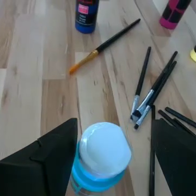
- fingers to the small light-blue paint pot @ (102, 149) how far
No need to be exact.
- About 1 in
